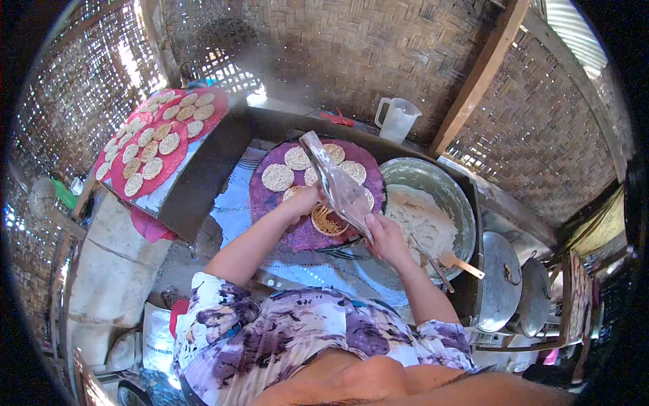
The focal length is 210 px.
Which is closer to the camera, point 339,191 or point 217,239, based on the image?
point 339,191

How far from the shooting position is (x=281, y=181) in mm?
509

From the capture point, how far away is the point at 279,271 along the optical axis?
612 millimetres

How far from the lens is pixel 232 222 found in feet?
2.18

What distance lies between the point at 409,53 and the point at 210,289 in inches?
31.34

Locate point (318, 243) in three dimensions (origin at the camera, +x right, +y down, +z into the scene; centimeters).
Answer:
(-1.3, 8.6, 45.4)

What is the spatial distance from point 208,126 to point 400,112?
2.174 ft

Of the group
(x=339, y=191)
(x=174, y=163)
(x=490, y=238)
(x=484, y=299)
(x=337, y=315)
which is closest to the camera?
(x=337, y=315)

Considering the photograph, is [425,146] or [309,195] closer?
[309,195]

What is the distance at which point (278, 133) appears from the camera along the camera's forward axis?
0.84 meters

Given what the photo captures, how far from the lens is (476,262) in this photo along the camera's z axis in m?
0.49

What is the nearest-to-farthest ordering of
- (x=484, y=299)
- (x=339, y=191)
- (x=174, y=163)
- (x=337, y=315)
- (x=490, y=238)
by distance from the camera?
(x=337, y=315) → (x=339, y=191) → (x=174, y=163) → (x=484, y=299) → (x=490, y=238)

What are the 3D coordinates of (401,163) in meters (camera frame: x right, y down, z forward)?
(0.266, -0.141, 0.677)

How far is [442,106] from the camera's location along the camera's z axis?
61.2 cm

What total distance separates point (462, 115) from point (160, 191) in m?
0.96

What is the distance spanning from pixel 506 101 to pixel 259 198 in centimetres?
89.6

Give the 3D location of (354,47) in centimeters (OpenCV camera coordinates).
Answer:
(10.0, -52.3, 54.6)

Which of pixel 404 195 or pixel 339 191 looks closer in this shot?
pixel 339 191

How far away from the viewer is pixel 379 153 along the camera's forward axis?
29.08 inches

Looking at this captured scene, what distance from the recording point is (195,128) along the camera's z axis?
538 millimetres

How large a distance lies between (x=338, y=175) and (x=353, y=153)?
26.9 centimetres

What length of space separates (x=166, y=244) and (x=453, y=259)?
5.715 feet

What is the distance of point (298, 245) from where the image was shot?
44.2 cm
